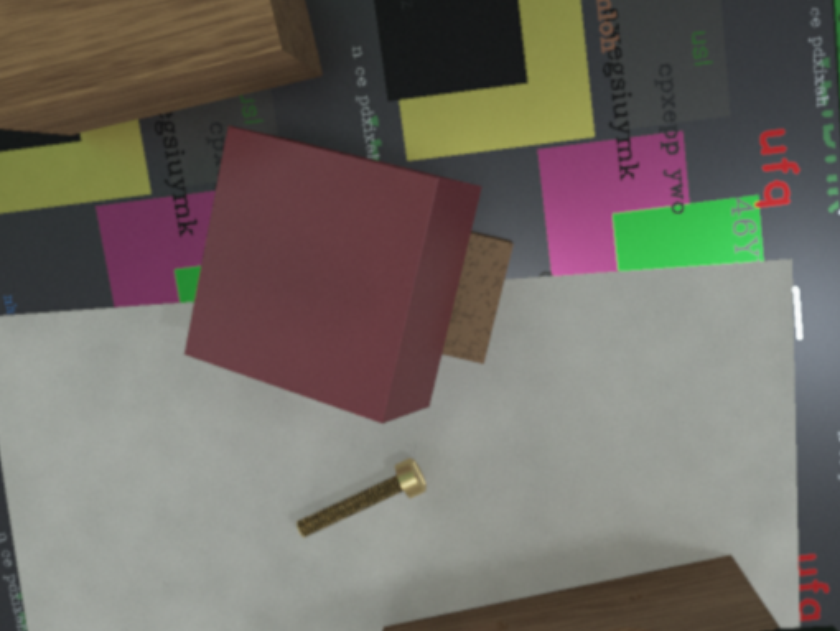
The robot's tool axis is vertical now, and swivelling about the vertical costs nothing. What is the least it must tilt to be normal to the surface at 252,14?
0 degrees
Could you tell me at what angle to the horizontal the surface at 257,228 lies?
21 degrees
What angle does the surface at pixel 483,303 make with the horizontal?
0 degrees
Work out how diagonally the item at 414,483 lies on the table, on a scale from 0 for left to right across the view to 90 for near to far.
26 degrees
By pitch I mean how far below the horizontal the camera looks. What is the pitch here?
81 degrees
